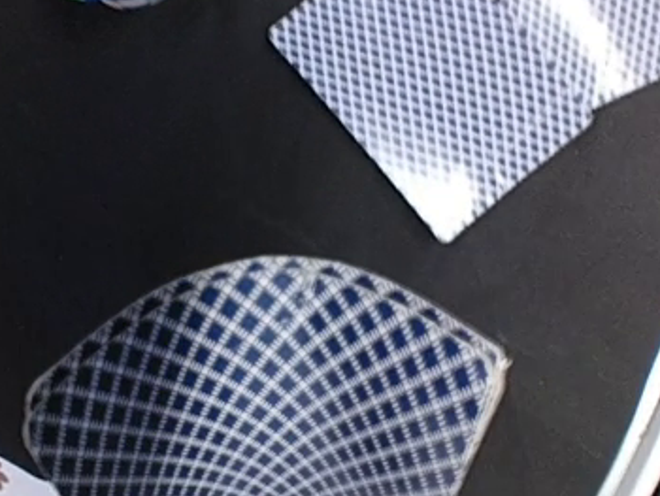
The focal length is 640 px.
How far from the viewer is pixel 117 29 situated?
0.661ft

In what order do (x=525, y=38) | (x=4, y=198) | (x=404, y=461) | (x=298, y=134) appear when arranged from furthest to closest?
(x=4, y=198) > (x=298, y=134) > (x=525, y=38) > (x=404, y=461)

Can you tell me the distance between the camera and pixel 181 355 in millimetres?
69

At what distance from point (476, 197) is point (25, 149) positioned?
0.527 ft

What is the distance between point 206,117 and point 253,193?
0.03 m

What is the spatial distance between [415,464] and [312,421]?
0.01m

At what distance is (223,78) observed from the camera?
0.659 feet

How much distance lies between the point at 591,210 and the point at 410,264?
0.06 m

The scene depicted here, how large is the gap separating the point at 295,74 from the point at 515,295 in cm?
10.0

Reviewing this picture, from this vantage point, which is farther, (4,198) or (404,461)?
(4,198)

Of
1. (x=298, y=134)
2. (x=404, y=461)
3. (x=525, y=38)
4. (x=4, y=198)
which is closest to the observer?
(x=404, y=461)

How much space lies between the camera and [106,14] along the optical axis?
0.659 feet

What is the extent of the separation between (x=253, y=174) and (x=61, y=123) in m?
0.07

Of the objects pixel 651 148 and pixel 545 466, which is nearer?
pixel 651 148

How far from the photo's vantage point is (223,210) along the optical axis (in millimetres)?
212

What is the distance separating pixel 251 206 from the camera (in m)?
0.21

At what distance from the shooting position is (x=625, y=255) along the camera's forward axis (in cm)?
19.5

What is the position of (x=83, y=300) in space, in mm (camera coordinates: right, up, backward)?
(-92, -20, -229)

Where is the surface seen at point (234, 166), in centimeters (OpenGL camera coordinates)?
(-3.1, 2.7, -20.7)

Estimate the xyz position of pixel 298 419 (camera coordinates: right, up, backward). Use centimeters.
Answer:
(-0.3, -2.0, -7.5)

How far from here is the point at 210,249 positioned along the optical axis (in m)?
0.22

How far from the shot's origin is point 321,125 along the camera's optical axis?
0.656 ft
